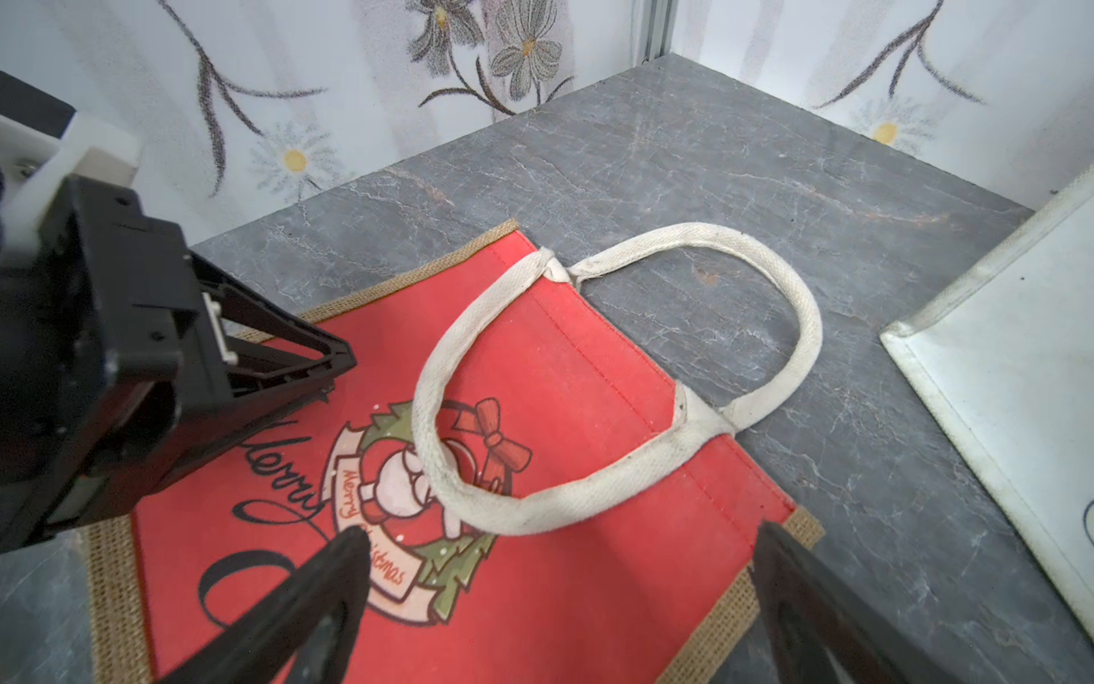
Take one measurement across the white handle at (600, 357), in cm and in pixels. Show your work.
Physical size ~ 16.1 cm
Endpoints: (536, 252), (671, 472)
Apparent size = sqrt((671 - 536)**2 + (472 - 252)**2) = 258 px
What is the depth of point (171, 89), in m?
0.316
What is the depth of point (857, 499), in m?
0.198
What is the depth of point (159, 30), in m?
0.295
